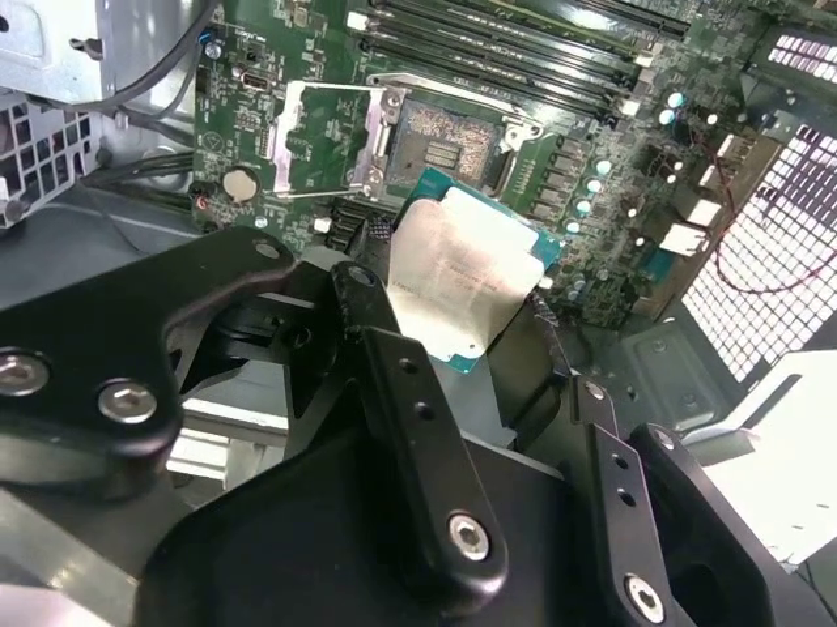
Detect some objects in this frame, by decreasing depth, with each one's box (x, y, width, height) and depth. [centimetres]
- black cable: [92, 182, 100, 32], 34.2 cm
- black cable: [128, 111, 66, 35], 31.1 cm
- green computer motherboard: [194, 0, 591, 328], 29.2 cm
- black RAM slot: [370, 9, 256, 89], 27.5 cm
- black RAM slot: [366, 31, 247, 92], 27.2 cm
- black RAM slot: [373, 0, 263, 81], 27.1 cm
- black cable: [50, 0, 170, 112], 23.8 cm
- black cable: [527, 291, 46, 81], 14.6 cm

